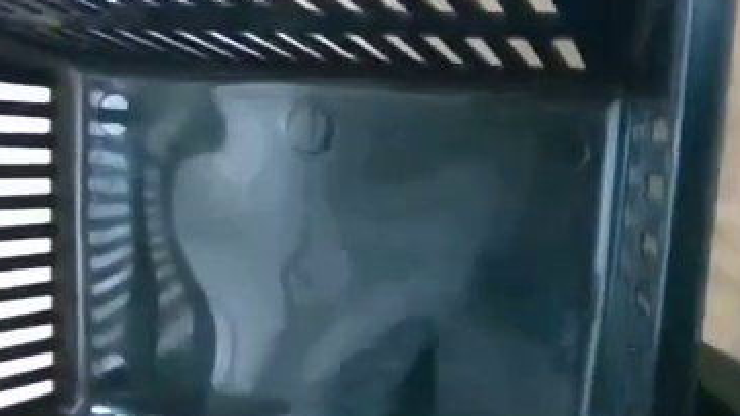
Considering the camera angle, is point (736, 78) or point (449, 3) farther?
point (736, 78)

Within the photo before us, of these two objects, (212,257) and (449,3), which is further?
(212,257)

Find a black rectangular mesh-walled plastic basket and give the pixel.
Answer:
(347, 246)

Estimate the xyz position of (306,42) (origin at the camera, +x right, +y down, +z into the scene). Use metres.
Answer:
(-0.010, -0.027, 0.113)

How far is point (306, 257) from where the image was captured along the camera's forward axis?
146 mm

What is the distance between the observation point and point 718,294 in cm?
11.3

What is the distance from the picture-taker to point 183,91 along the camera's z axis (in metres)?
0.156

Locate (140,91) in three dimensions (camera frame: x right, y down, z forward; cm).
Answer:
(-5.1, -2.6, 16.1)

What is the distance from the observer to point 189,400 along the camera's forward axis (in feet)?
0.533

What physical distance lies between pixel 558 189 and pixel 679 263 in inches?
2.33

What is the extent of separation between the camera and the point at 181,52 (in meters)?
0.136

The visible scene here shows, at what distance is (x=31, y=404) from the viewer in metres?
0.169

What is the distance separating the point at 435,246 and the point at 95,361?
95 mm

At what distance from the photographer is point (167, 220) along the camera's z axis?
162mm

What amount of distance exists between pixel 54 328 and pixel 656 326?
0.500 ft

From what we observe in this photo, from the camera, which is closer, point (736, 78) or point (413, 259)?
point (736, 78)

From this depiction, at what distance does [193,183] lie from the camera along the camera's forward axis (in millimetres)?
157
